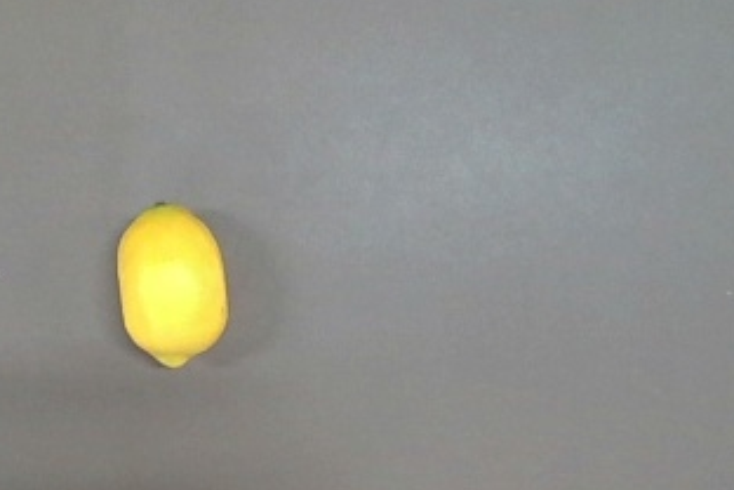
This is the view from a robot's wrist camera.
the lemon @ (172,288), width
For the lemon @ (172,288), the width is 58 mm.

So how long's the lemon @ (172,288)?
In real life, the lemon @ (172,288) is about 91 mm long.

